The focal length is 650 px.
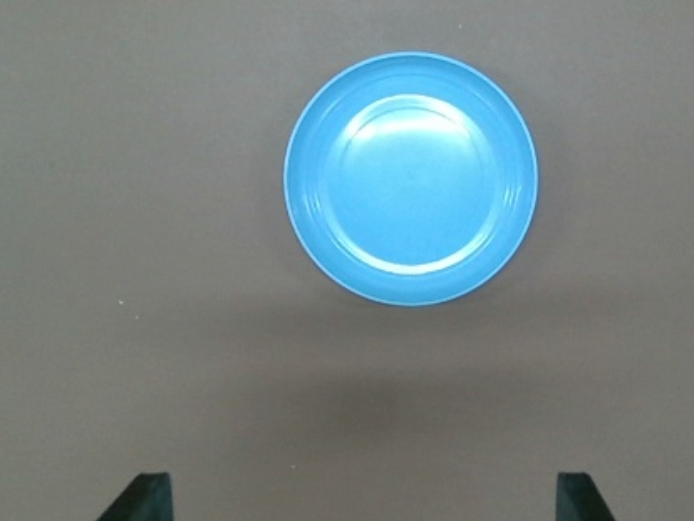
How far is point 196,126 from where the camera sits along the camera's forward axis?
534 millimetres

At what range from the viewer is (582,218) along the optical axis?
519mm

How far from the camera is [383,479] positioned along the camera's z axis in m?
0.567

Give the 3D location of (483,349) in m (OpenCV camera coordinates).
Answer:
(0.116, 0.075, 0.542)

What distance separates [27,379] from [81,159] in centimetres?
19.4

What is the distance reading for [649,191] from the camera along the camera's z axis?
51.1cm

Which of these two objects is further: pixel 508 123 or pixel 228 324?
pixel 228 324

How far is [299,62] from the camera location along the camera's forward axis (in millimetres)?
520

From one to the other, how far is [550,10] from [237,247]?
31.7cm

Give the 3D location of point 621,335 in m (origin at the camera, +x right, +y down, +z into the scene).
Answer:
(0.231, 0.064, 0.530)

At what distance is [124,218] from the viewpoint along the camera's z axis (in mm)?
551

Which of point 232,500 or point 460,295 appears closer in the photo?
point 460,295

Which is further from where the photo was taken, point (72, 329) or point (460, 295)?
point (72, 329)

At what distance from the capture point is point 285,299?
55.0cm

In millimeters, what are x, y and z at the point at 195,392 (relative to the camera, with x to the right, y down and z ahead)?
(-127, 112, 569)

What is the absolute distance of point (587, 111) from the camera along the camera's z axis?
50.5 cm

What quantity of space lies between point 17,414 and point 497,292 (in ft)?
1.385

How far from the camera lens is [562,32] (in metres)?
0.498

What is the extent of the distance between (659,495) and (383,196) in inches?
13.99

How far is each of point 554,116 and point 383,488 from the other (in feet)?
1.138

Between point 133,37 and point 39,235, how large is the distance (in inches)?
7.09
